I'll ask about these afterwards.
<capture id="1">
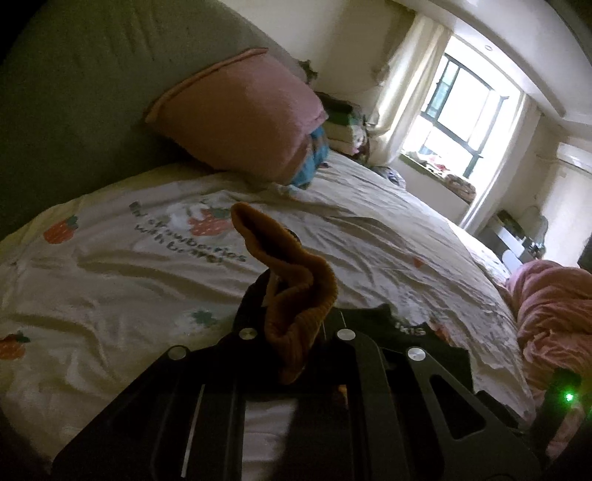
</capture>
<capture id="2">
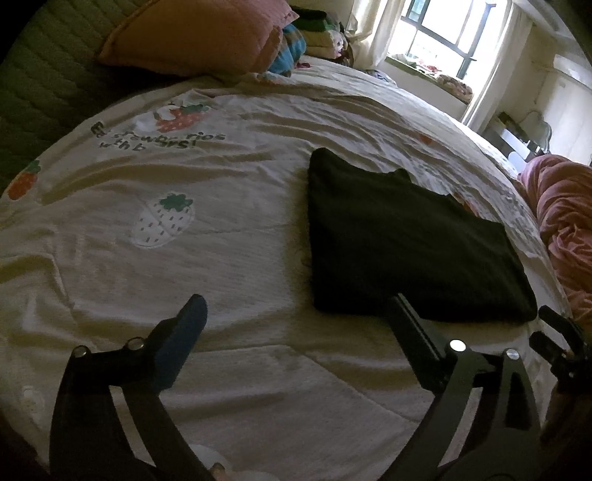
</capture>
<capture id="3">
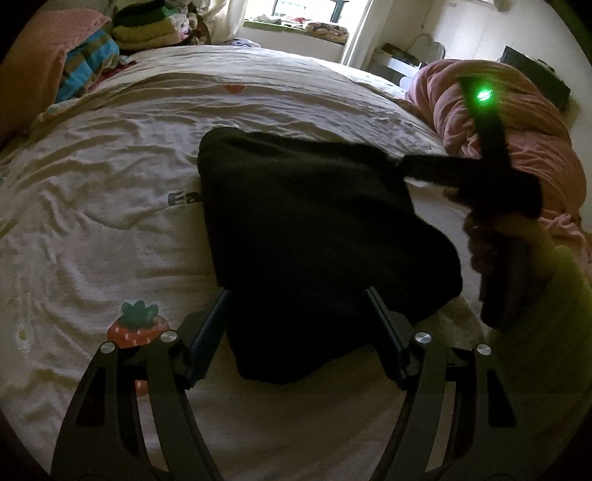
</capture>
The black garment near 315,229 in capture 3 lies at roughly 15.1 centimeters from the camera.
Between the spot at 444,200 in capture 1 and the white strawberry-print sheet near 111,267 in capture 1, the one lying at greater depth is the spot at 444,200 in capture 1.
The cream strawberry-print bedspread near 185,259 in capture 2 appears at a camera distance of 17.4 centimeters.
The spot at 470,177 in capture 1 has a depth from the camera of 272.6 centimeters.
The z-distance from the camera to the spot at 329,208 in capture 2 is 24.0 centimeters.
